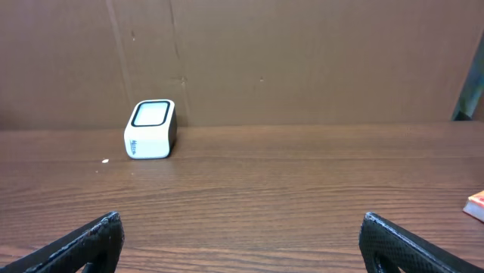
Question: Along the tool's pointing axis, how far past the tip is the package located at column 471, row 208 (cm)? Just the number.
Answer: 19.2

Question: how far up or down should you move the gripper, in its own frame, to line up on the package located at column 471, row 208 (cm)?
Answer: down: 15.8

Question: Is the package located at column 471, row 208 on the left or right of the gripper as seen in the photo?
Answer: right

